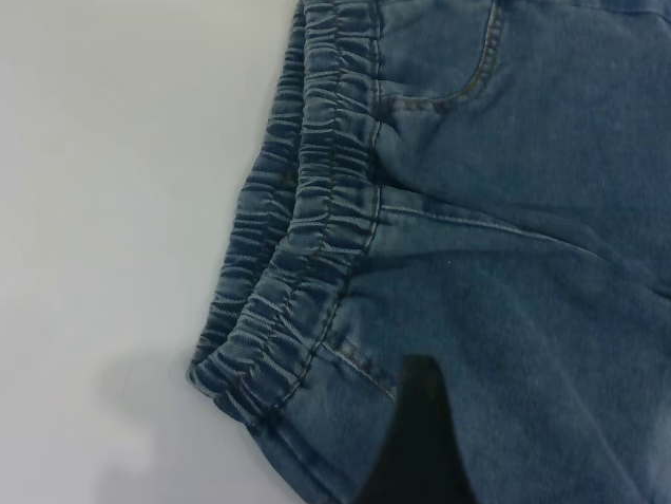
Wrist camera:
[request] Depth check: is the waistband @ <314, 241> in front of pixel <608, 75> from the camera's point of view? (yes/no)
[reply] Yes.
[request] Please determine how far apart the waistband @ <314, 241> and pixel <403, 149> are. [centimeters] Number only.
[reply] 7.4
[request] Give me the direct distance from pixel <189, 291> to pixel <608, 75>. [centimeters] Number only.
[reply] 28.4
[request] Depth to pixel <94, 384>, please. [centimeters] Number only.
[reply] 31.6
[request] Along the viewing direction, how far away is pixel <512, 37>? [centimeters] Number only.
[reply] 39.5
[request] How far from the camera would you say pixel <189, 291> is? [centimeters] Number only.
[reply] 33.3
[request] 50 cm — is pixel <149, 104> closer than that to the camera? (yes/no)
[reply] Yes.
